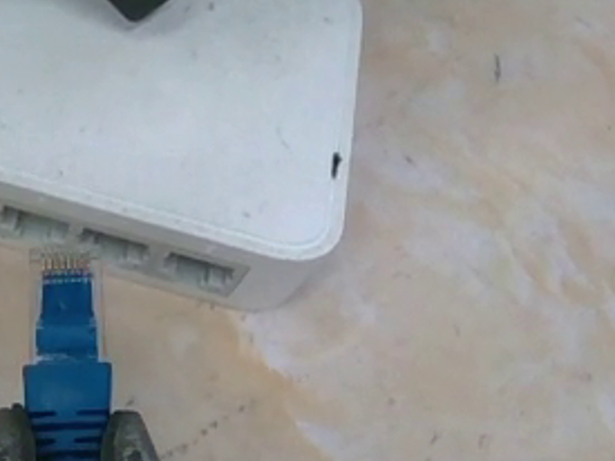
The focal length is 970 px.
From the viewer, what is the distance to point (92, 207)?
161mm

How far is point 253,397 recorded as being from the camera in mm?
179

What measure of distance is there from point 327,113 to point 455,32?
0.224 ft

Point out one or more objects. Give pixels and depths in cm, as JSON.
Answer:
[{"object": "blue plug", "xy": [65, 345], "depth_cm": 14.3}, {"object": "white switch", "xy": [77, 95], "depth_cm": 16.8}]

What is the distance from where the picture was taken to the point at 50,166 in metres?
0.160

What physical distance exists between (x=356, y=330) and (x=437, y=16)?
3.48 inches

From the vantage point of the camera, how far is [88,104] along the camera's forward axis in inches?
6.63

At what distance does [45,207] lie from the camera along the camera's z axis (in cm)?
16.2

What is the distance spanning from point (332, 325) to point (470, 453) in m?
0.035

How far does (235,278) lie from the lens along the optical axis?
17.8cm

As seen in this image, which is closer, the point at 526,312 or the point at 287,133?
the point at 287,133

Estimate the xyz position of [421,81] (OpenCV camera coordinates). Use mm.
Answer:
(24, -33, 232)

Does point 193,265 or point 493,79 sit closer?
point 193,265

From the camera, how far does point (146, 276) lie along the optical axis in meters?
0.179

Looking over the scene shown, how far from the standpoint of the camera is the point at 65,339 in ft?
0.471

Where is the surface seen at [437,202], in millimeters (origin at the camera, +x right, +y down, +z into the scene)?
(26, -6, 217)

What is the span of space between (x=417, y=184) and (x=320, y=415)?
2.35 inches

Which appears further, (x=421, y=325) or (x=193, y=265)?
(x=421, y=325)
